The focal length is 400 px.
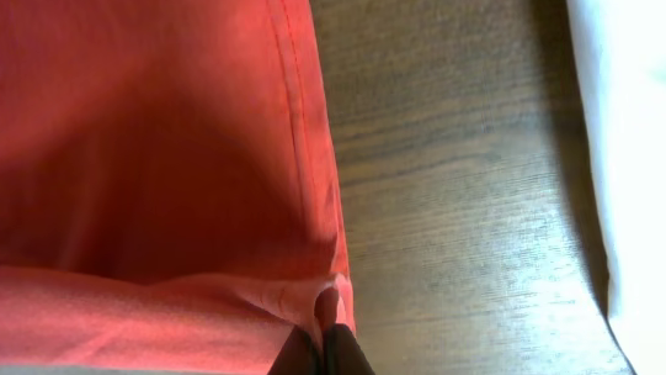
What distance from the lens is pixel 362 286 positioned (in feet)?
0.61

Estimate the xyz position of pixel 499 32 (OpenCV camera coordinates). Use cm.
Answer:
(5.9, -5.5, 14.4)

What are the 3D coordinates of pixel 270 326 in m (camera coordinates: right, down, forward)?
(-0.030, 0.067, 0.190)

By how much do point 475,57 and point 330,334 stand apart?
0.11 metres

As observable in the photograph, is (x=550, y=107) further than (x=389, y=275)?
No

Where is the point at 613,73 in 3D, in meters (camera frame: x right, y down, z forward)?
(0.086, -0.035, 0.126)

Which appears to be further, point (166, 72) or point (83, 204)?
point (83, 204)

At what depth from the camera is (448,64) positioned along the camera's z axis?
0.15m

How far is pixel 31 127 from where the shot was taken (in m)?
0.17

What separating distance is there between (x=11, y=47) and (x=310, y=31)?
0.416 feet

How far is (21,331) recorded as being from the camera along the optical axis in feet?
0.70

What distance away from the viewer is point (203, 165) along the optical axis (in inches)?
6.74

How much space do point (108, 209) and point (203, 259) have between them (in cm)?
5.1

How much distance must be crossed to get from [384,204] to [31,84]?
161 mm

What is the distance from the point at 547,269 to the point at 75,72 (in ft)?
0.71

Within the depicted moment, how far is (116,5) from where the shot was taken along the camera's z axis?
0.15 metres

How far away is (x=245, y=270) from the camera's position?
0.610 feet

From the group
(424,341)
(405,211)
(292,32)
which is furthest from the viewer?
(424,341)

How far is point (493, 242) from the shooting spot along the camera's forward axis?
173 millimetres

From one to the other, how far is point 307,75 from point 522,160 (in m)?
0.09

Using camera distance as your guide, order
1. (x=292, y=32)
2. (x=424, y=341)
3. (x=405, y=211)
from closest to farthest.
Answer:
(x=292, y=32)
(x=405, y=211)
(x=424, y=341)

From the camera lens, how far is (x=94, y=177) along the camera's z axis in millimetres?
180

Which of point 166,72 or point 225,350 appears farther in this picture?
point 225,350
